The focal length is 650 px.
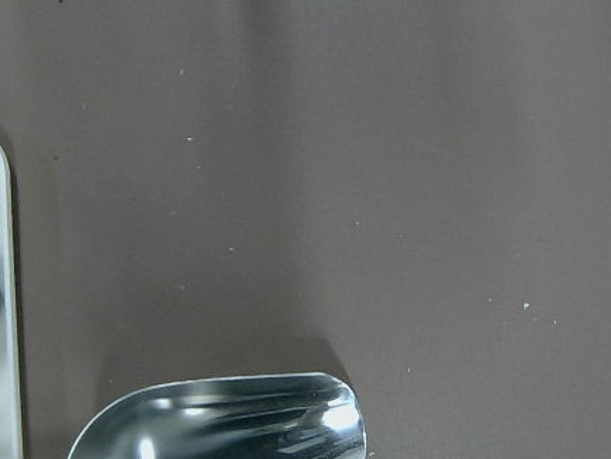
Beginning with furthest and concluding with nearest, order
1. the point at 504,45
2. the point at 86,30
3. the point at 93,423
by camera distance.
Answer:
1. the point at 86,30
2. the point at 504,45
3. the point at 93,423

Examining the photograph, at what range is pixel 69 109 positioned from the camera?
1.207 ft

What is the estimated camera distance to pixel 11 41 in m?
0.371

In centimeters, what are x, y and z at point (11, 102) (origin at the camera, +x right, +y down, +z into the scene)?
(-16.2, -7.1, 37.1)

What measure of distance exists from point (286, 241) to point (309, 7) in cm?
12.8

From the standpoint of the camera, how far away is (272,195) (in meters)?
0.356

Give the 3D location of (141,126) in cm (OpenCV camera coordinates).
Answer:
(-9.0, -5.7, 36.4)

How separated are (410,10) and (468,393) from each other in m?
0.209

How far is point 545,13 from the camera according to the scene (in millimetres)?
340

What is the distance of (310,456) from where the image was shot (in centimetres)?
34.0

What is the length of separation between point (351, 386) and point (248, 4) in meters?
0.215

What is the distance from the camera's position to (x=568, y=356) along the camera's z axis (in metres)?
0.339

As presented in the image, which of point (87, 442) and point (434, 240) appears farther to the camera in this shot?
point (434, 240)

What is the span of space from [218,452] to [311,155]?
161 mm

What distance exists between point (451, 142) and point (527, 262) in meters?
0.076

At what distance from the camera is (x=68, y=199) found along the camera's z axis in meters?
0.368

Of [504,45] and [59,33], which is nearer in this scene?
[504,45]

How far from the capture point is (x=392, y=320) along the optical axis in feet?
1.146

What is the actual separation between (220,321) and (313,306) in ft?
0.169

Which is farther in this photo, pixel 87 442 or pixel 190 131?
pixel 190 131

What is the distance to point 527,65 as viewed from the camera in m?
0.341

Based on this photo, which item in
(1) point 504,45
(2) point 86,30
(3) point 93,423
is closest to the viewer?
(3) point 93,423

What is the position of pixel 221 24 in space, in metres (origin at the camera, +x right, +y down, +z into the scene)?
(-0.046, -0.112, 0.359)
